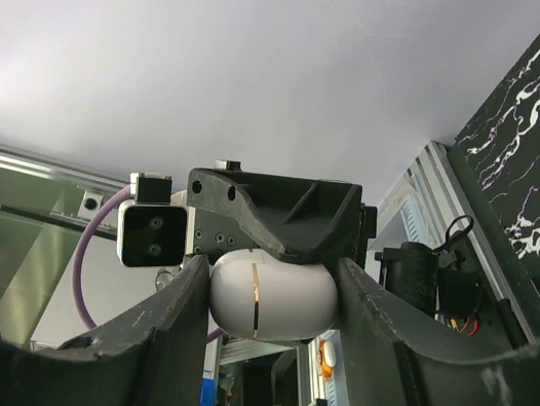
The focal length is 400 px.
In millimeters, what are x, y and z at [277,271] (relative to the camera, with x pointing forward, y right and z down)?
(133, 3, 23)

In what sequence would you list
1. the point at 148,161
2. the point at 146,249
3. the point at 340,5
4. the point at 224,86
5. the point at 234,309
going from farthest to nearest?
1. the point at 148,161
2. the point at 224,86
3. the point at 340,5
4. the point at 146,249
5. the point at 234,309

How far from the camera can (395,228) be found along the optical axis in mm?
777

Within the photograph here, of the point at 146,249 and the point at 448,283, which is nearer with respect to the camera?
the point at 146,249

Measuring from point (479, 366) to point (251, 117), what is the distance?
2.277 feet

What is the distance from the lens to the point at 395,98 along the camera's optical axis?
0.675 meters

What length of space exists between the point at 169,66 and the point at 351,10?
295 millimetres

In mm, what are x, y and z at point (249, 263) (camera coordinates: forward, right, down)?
(134, -7, 20)

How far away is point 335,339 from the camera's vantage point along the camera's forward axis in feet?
2.937

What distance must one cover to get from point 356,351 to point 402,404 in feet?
0.136

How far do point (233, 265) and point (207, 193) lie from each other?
0.098 metres

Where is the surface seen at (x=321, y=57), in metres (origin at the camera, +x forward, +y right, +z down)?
(0.631, 0.082, -0.229)

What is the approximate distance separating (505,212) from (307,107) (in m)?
0.350

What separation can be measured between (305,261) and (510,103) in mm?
566

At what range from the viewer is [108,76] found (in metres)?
0.671

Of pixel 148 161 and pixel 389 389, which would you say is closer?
pixel 389 389

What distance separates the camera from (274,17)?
0.592m

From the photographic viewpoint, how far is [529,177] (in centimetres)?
50.3

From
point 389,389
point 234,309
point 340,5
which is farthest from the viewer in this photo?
point 340,5

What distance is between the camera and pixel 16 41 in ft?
2.090

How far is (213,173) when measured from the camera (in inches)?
8.93

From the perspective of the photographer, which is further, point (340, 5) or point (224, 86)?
point (224, 86)

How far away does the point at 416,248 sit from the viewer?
50.0 centimetres
